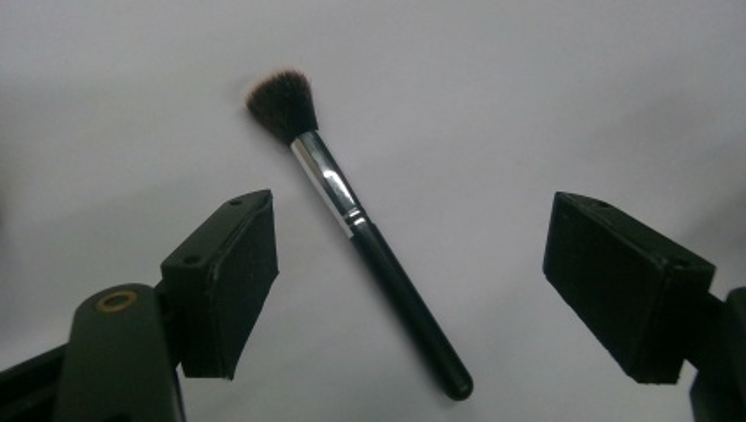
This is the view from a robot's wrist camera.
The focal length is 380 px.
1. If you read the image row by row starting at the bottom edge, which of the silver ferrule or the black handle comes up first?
the black handle
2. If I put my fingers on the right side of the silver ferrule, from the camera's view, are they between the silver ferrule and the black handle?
yes
